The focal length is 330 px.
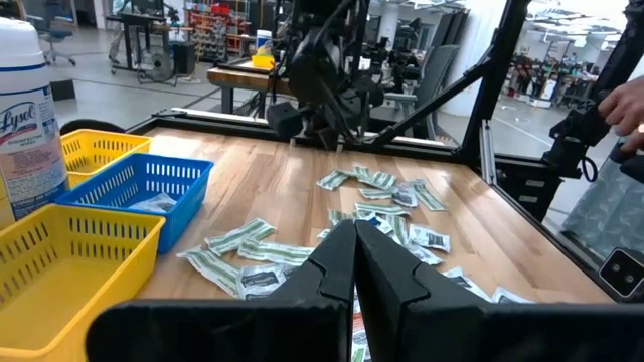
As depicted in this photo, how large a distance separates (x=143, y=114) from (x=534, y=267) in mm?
3584

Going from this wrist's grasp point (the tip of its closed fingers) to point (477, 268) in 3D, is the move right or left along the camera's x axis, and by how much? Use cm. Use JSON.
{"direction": "right", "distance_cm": 17.9}

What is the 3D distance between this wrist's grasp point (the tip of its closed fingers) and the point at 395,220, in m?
0.378

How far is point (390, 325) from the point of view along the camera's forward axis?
67mm

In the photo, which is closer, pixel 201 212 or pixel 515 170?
pixel 201 212

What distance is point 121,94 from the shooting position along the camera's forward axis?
147.99 inches

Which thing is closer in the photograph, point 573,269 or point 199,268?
point 199,268

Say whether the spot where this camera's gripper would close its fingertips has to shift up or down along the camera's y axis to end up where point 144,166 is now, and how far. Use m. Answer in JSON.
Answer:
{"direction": "up", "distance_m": 0.044}

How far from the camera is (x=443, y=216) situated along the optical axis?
0.516 m

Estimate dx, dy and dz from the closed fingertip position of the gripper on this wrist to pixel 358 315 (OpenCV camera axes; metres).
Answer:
(0.022, 0.103, 0.193)

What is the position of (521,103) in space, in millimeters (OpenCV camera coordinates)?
(2547, -1047, 4165)

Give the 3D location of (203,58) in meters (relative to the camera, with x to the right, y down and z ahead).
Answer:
(-1.688, -1.760, 4.547)

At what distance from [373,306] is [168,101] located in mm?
4216

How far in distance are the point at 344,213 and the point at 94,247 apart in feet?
1.000

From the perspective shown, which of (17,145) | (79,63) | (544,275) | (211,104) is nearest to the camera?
(17,145)

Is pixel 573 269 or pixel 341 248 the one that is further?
pixel 573 269

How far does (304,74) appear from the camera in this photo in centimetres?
39.6

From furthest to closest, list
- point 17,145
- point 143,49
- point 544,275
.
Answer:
point 143,49 → point 544,275 → point 17,145

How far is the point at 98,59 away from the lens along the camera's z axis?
203.61 inches

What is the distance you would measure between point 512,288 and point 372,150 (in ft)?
1.470

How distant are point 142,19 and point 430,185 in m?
4.960

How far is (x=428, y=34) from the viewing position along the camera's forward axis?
382.7cm

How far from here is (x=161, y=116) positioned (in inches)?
29.46

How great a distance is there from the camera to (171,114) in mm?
769

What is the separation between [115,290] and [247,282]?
0.117 metres

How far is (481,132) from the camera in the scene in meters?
0.722

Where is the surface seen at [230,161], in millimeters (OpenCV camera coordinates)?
(-174, -43, 609)
